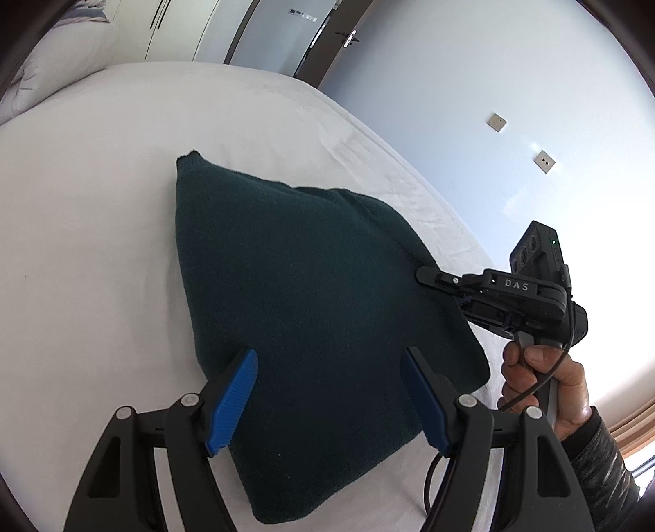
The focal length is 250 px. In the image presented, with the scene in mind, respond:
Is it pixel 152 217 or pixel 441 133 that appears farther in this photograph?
pixel 441 133

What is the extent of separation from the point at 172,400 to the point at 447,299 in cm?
23.4

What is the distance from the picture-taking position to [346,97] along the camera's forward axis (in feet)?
4.987

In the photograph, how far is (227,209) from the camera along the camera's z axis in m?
0.159

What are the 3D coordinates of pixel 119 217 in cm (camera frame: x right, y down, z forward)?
(-18.7, -5.9, 16.3)

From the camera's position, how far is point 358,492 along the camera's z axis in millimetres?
127

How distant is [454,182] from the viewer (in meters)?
1.157

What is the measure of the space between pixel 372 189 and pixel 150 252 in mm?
336

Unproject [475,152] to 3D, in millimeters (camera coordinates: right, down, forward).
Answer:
(767, -681, 1009)

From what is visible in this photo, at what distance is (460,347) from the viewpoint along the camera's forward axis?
20.4cm

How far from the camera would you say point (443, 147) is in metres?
1.139

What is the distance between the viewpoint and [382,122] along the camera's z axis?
4.535 ft

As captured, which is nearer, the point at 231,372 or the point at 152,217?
the point at 231,372

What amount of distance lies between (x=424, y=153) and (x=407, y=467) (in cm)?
149.7

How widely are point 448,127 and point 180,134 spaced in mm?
1357

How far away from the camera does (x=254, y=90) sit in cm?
53.0

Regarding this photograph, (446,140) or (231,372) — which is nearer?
(231,372)

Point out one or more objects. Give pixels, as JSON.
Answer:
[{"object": "white bed", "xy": [102, 246]}]
